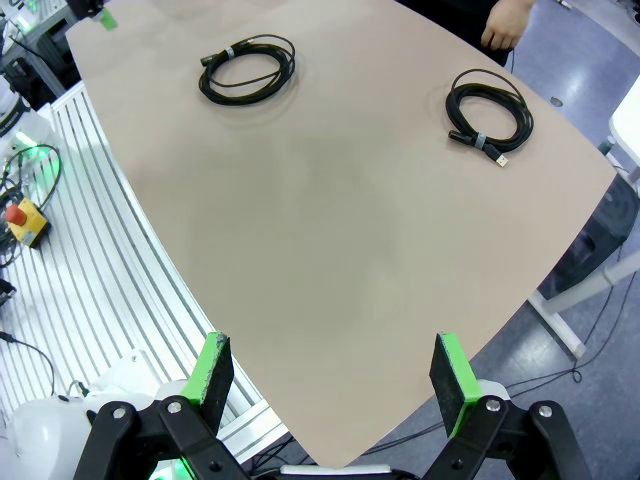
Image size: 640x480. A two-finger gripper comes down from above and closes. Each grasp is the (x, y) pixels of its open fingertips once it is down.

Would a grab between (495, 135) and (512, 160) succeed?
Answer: Yes

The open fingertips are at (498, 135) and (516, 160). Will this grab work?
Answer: Yes

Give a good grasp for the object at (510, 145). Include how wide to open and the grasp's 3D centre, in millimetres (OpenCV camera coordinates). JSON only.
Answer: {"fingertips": [[508, 130], [532, 144]], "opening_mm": 42, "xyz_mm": [289, -161, 454]}

